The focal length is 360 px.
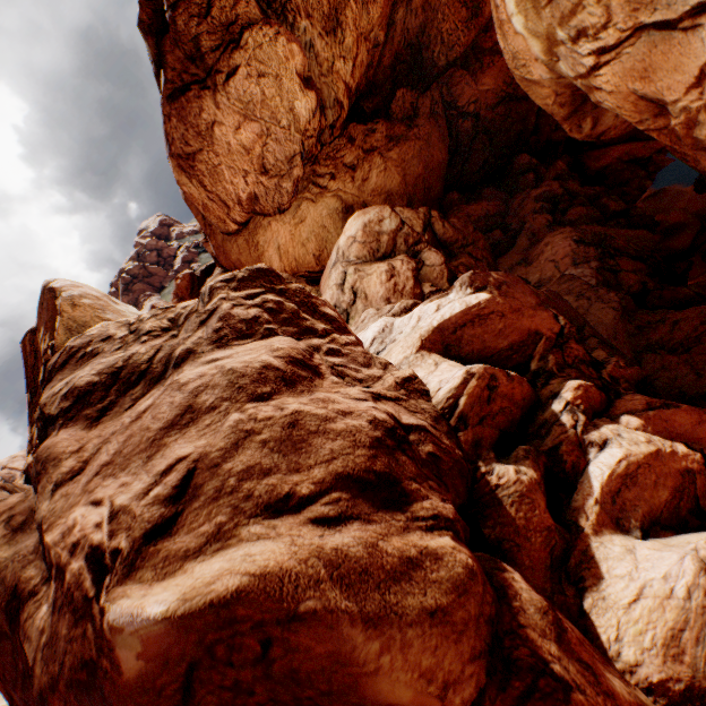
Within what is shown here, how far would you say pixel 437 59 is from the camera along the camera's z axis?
2724 centimetres

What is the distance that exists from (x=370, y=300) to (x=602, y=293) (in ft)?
44.8

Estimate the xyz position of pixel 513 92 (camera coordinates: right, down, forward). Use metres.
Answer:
(13.35, -21.72, 29.93)

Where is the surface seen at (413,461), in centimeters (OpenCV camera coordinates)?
(141, 251, 842)

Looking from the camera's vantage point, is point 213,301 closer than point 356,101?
Yes

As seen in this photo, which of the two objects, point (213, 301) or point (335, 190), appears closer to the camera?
point (213, 301)

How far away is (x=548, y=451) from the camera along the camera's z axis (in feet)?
35.6

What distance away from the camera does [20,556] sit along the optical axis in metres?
9.51

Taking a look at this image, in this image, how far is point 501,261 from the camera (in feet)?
101

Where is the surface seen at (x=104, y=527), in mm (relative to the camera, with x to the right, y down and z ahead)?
(-5026, 3539, 7388)

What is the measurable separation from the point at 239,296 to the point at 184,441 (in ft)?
23.3

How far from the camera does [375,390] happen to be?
435 inches

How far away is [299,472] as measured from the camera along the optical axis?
7.70m

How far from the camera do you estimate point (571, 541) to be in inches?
362

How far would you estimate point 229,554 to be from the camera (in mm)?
6511

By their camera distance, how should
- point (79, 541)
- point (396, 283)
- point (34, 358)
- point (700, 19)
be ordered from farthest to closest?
point (34, 358)
point (396, 283)
point (700, 19)
point (79, 541)

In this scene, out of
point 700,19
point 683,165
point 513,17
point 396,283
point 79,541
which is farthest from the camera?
point 683,165

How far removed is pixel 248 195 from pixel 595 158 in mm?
33231

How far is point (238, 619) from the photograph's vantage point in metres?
5.62

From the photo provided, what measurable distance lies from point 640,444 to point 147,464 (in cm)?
1296

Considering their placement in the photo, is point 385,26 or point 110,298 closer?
point 385,26

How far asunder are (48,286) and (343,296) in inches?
828

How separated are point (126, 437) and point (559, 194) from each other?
35.7 metres
